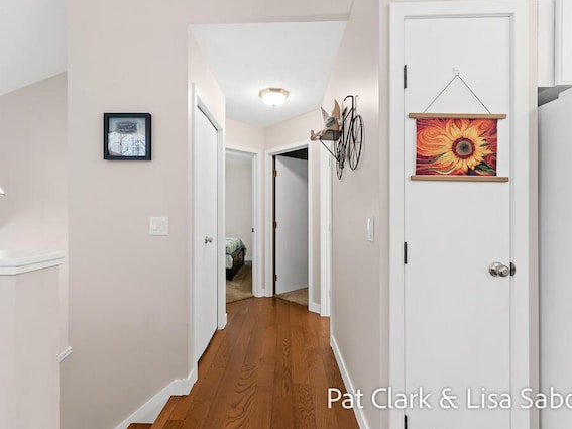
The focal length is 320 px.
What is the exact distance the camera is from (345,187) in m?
2.30

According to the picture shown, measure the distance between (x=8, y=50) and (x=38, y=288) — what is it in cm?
297

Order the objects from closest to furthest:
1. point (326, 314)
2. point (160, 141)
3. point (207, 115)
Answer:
point (160, 141) < point (207, 115) < point (326, 314)

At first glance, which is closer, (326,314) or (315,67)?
(315,67)

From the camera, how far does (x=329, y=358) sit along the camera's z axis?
2.58 metres

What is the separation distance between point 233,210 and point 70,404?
18.0 ft

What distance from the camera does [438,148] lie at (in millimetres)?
1402

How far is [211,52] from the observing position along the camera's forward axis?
252 centimetres

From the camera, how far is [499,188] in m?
1.41

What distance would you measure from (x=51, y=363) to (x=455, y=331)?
1.46 meters

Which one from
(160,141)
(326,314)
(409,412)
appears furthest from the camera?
(326,314)

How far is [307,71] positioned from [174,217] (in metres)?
1.76

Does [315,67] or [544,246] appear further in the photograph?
[315,67]

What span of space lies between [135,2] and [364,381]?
8.72ft

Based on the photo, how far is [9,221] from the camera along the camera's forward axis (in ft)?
10.2

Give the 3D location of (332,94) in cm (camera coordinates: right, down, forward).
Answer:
(40, -105, 283)

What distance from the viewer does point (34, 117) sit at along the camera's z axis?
3123mm

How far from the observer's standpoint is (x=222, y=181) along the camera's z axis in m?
3.32

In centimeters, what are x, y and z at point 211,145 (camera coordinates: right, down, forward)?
(-68, -62, 290)

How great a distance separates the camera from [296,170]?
4.70 metres

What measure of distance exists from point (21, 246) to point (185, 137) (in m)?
2.38

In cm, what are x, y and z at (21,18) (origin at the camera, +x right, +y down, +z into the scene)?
(-197, -146, 233)

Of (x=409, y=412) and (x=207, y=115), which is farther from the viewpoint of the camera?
(x=207, y=115)
